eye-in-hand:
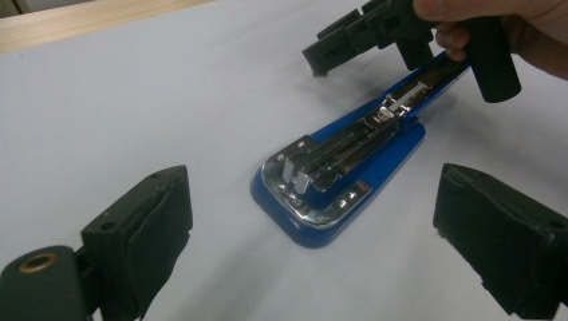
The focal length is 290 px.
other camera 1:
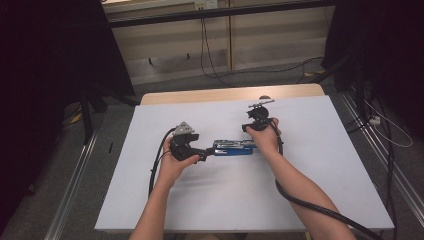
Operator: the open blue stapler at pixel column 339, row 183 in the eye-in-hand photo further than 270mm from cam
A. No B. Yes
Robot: A. No
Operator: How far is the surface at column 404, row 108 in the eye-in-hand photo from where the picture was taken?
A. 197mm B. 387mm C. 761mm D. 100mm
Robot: A. 197mm
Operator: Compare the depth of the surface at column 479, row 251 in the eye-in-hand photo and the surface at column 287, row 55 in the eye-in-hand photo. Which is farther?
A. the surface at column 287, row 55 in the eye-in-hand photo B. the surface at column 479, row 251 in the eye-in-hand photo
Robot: A. the surface at column 287, row 55 in the eye-in-hand photo
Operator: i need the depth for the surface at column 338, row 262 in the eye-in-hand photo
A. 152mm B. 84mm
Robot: A. 152mm
